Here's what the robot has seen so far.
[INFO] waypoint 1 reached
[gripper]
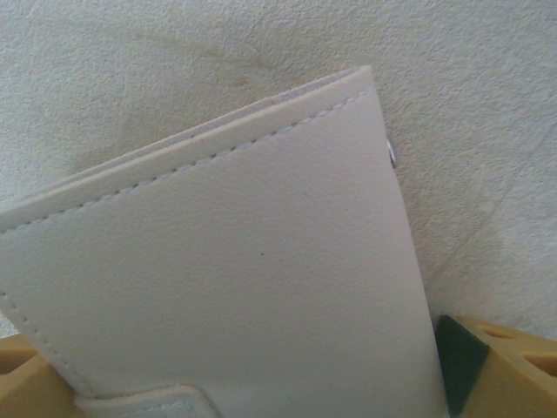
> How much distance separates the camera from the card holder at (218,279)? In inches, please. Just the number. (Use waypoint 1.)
2.3
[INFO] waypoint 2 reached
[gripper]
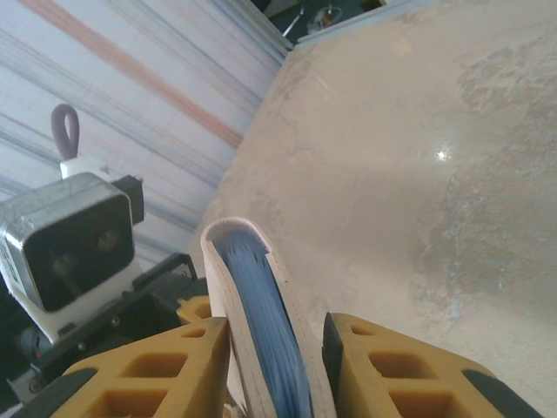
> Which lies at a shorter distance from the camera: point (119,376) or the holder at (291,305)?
point (119,376)
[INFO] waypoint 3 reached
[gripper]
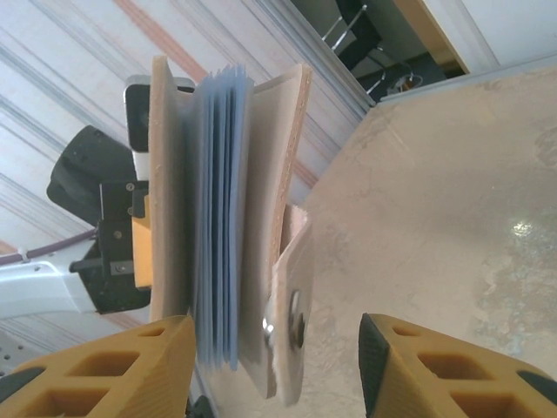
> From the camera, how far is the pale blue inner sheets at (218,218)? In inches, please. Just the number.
3.8
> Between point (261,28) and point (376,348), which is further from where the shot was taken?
point (261,28)
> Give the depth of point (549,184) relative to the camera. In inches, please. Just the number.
14.7
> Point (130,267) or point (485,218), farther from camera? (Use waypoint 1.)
point (485,218)
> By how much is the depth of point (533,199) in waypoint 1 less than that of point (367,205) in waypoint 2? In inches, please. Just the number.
13.3
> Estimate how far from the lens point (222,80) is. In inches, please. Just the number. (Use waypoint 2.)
29.8
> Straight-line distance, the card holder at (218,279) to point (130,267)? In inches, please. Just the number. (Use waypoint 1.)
0.6
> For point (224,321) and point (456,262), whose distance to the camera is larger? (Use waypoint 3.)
point (456,262)
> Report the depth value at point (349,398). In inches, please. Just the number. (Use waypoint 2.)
2.7
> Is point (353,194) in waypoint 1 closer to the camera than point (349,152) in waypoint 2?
Yep.
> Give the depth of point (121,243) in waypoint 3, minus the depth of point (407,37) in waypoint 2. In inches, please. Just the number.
-11.1
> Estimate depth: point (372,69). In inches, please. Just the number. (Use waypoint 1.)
2.6
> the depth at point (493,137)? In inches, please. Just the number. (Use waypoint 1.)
2.8
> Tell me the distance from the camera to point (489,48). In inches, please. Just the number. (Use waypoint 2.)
15.1
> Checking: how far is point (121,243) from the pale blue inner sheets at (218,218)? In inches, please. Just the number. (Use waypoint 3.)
5.7
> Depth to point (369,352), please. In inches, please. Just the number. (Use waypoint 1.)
2.7
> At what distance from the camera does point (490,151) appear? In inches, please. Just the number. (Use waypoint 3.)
18.5
